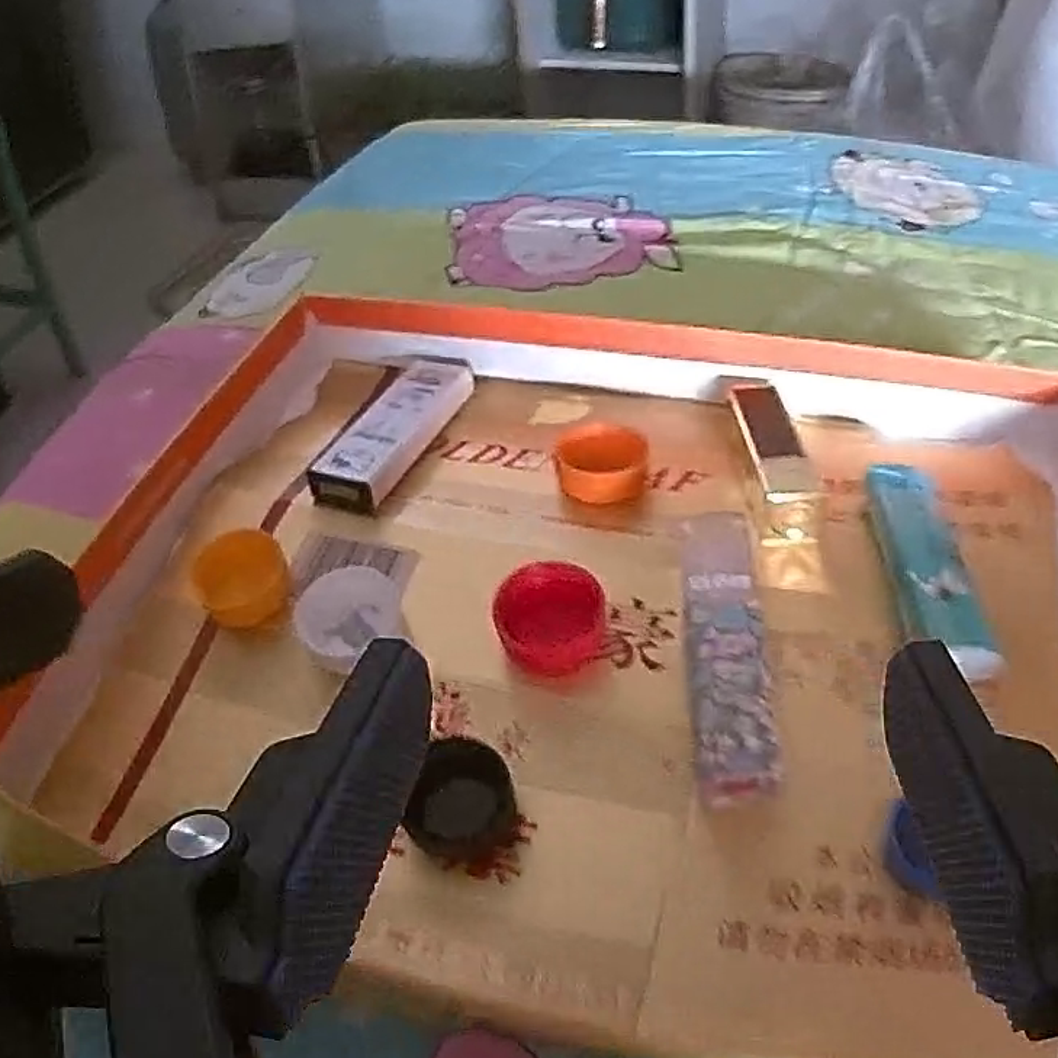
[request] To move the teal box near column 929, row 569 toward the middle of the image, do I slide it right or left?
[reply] Left.
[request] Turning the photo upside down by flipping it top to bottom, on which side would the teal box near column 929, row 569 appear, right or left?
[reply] Right.
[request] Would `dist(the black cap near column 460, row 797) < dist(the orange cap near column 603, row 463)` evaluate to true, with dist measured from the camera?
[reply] Yes.
